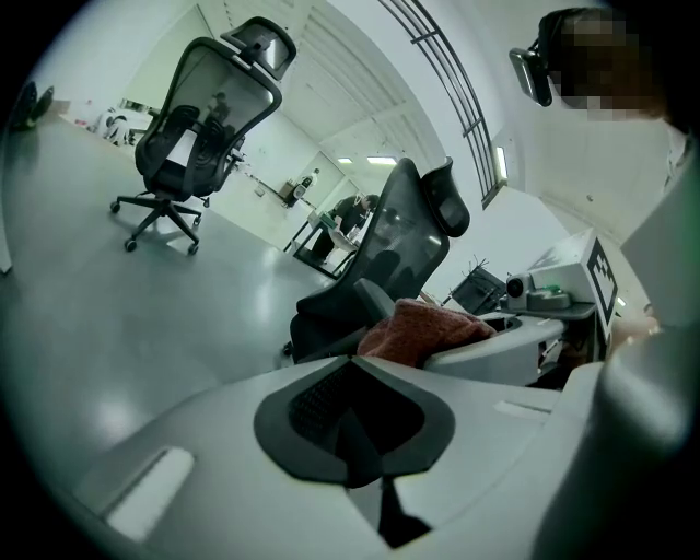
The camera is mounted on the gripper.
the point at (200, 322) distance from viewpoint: 59.1 cm
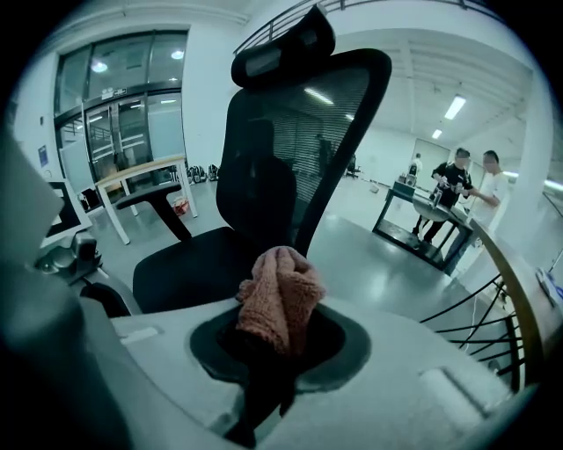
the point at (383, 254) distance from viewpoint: 111.8 cm
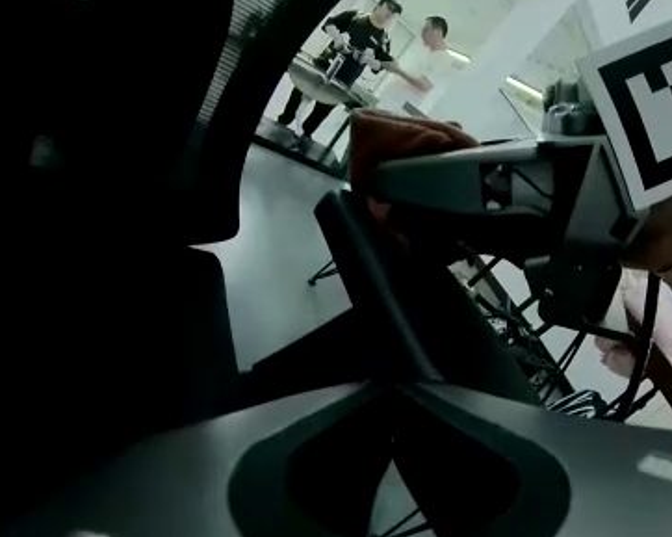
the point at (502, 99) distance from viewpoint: 215.3 cm
